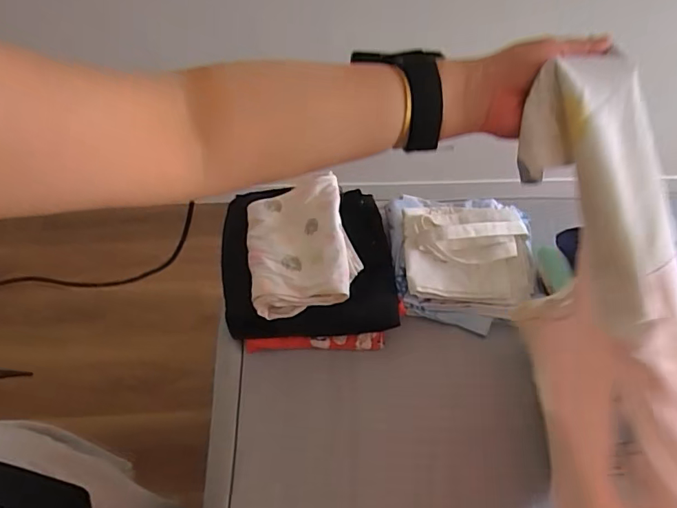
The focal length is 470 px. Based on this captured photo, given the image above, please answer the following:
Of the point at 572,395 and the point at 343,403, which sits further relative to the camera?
the point at 343,403

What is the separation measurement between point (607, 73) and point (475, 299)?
45.8cm

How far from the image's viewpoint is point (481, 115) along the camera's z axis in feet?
1.097

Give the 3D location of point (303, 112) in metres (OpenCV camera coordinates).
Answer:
(-0.022, -0.090, 0.299)

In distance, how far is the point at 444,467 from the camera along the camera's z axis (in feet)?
2.082

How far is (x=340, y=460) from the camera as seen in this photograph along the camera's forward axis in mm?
639

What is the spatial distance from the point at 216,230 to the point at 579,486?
4.070ft

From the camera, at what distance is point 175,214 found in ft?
5.011

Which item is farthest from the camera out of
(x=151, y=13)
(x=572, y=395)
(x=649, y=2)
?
(x=649, y=2)

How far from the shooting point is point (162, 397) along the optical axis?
1258mm

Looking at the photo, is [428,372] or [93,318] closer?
[428,372]

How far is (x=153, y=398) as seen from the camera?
125.7cm

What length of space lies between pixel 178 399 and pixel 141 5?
1169 mm

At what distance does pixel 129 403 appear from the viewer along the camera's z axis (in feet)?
4.084

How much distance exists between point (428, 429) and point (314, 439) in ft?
0.532

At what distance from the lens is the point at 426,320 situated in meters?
0.754

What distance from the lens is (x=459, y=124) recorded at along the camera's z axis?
1.110 ft

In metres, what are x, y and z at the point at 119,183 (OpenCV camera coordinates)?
(-0.121, -0.039, 0.259)

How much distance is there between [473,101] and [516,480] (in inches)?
20.78

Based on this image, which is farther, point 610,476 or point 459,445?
point 459,445

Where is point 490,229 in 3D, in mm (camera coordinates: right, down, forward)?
(241, -39, 748)

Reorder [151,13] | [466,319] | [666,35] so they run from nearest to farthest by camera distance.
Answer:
[151,13], [466,319], [666,35]

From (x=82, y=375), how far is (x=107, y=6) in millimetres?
1226
